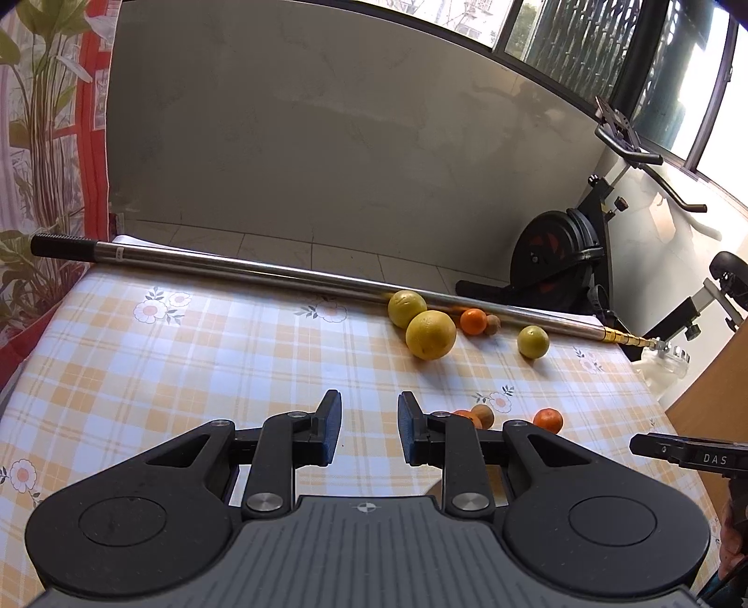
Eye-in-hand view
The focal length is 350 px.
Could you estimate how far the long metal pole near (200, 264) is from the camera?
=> 39.1 centimeters
